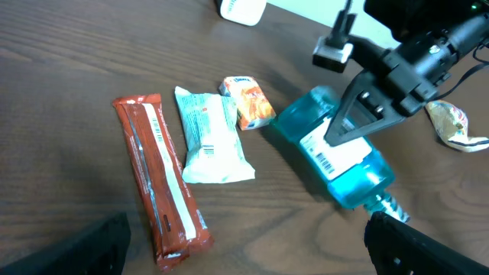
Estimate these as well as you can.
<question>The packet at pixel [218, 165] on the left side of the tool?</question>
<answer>Yep.</answer>
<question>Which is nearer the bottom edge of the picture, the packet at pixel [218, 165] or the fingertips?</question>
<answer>The fingertips.</answer>
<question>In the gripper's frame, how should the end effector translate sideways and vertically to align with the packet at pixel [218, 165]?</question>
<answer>Left 0.027 m; down 0.062 m.</answer>
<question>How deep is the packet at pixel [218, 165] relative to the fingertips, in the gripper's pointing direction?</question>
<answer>0.141 m.</answer>
